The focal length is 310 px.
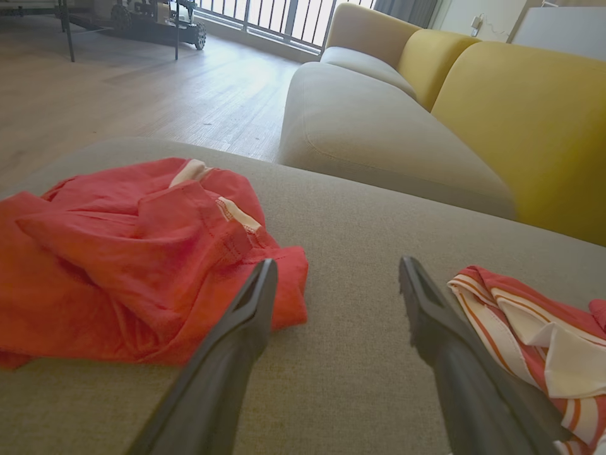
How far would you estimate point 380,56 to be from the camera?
8.385 ft

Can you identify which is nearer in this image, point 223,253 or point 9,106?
point 223,253

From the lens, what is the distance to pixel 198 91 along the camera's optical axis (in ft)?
5.983

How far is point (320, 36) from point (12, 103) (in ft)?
10.296

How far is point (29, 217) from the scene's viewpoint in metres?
0.182

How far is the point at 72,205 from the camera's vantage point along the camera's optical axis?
21.6cm

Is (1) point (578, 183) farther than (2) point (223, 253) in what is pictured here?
Yes

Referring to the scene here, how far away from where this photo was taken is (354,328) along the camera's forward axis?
22.2 cm

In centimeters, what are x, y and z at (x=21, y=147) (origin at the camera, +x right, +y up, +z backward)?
(-85.5, 24.3, -100.4)

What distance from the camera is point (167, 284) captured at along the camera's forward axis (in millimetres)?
188

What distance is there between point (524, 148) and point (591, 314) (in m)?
0.664

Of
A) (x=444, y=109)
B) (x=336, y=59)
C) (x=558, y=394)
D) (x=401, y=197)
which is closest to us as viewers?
(x=558, y=394)

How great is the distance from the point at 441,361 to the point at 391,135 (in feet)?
2.449

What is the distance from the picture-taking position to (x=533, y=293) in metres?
0.264

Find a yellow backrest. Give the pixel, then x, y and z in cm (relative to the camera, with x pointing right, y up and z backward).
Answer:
(563,138), at (61.2, 21.2, -65.9)

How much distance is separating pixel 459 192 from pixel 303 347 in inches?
23.87

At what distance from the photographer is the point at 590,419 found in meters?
0.165

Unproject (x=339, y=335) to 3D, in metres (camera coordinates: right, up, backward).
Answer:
(0.027, -0.077, -0.216)
